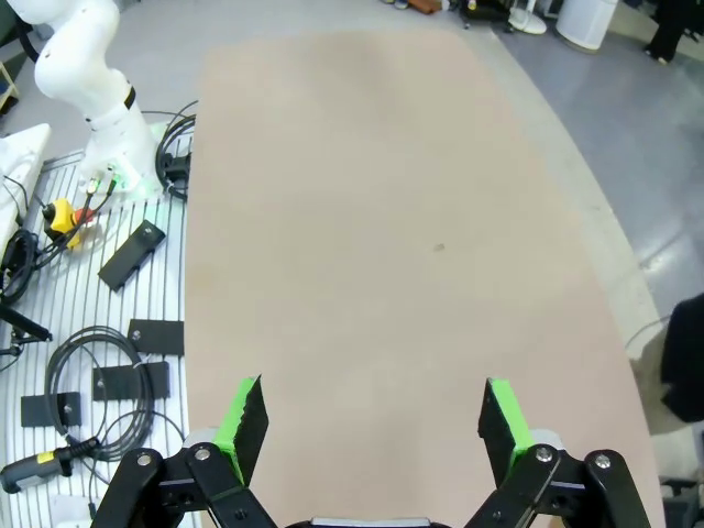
### Report the depth value at the spot at x=150, y=109. In mm, please. Number only.
1922

### distance camera the spot at x=333, y=138
In mm, please. Number only.
639

### Along the viewing direction, how far away is the spot at x=319, y=162 in mm? Number only.
613

